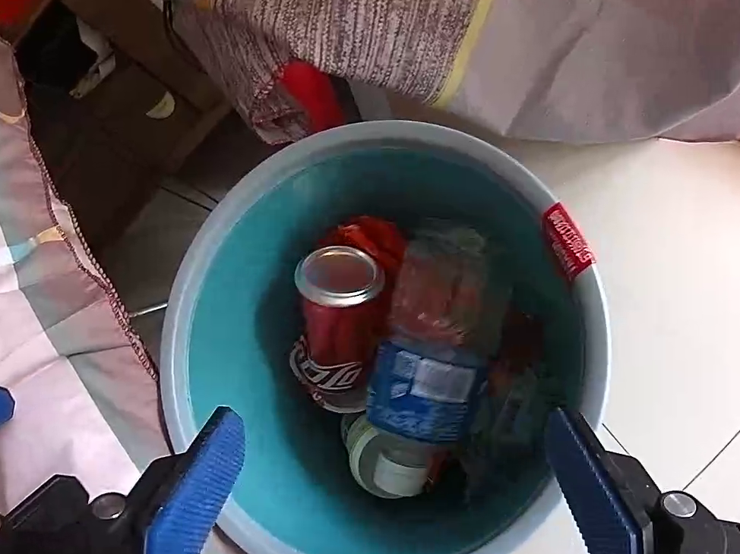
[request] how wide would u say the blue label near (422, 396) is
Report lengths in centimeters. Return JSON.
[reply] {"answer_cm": 5.8}
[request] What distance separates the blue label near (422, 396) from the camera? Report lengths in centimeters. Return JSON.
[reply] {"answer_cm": 24.1}
